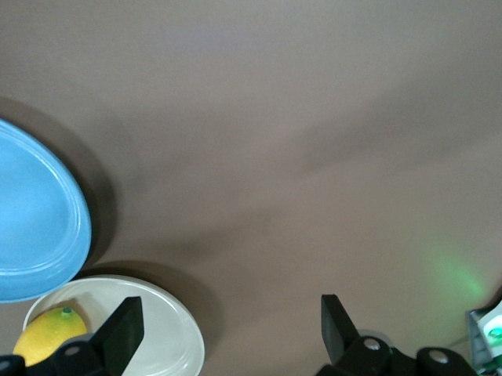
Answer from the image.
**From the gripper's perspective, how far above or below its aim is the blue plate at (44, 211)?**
Up by 2.7 centimetres.

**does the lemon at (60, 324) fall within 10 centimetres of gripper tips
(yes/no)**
No.

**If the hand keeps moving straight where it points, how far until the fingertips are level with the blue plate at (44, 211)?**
11.3 centimetres.

